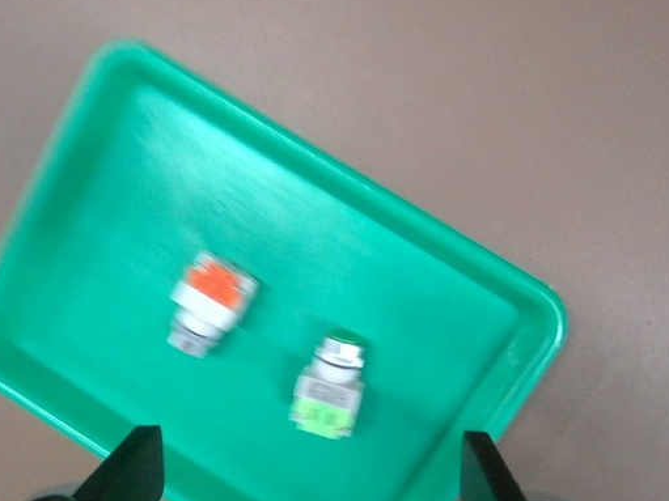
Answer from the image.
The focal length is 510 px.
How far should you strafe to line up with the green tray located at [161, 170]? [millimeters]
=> Left: 111 mm
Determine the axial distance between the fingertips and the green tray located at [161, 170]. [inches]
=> 7.1 in
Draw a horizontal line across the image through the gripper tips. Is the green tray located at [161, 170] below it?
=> No
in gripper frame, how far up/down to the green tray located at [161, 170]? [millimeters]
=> Up: 112 mm
